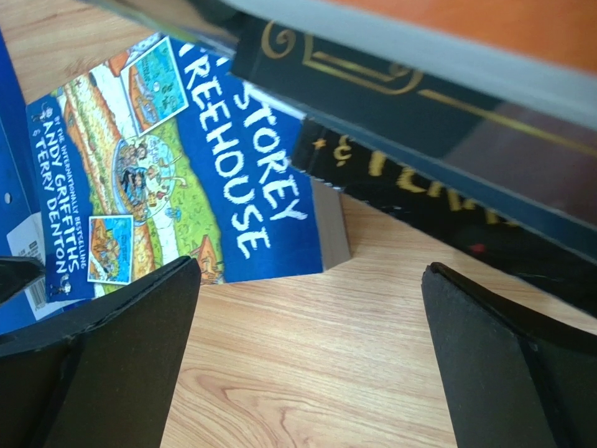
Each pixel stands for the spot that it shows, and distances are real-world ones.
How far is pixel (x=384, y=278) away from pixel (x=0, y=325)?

32.7 centimeters

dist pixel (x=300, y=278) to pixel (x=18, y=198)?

23.5 centimeters

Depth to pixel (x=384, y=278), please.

18.3 centimeters

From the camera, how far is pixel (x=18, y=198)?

30.1 centimeters

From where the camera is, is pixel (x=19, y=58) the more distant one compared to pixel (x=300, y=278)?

yes

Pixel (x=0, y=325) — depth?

33.3 centimeters

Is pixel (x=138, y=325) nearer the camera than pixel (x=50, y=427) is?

no

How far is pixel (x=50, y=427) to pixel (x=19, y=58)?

32.6 centimeters

